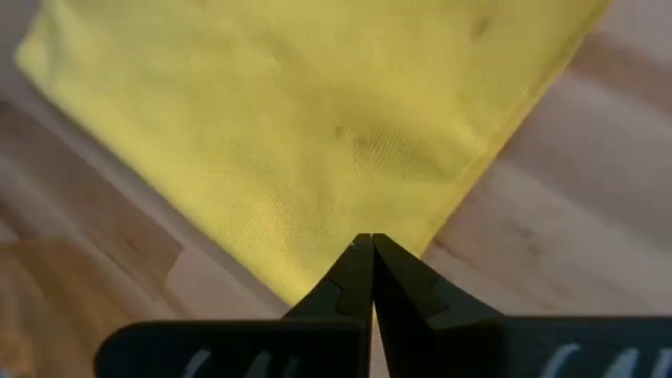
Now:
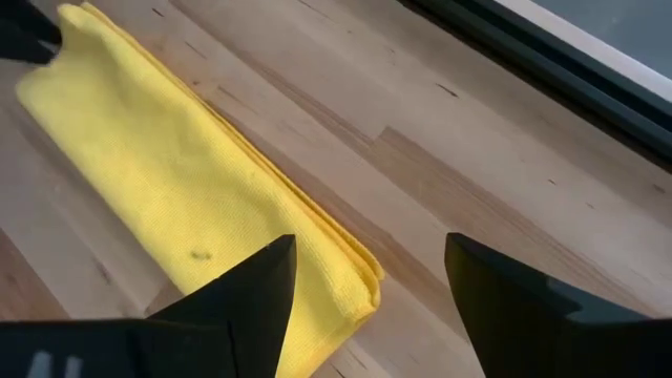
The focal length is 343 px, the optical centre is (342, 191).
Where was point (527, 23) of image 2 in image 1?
out of view
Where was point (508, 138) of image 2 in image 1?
out of view
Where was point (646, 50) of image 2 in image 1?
out of view
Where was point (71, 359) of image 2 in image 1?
on the gripper
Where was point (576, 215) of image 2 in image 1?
out of view
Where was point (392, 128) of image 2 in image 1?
out of view
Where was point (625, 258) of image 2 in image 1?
out of view
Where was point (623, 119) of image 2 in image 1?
out of view
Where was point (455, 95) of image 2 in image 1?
out of view
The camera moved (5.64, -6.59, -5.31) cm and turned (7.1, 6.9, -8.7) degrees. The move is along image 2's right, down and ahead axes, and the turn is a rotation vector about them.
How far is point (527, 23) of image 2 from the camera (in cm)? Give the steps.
In image 1: out of view, so can't triangulate
Depth by eye ~ 19.4 cm
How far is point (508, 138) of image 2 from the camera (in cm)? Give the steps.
In image 1: out of view, so can't triangulate
Depth by eye ~ 20.6 cm
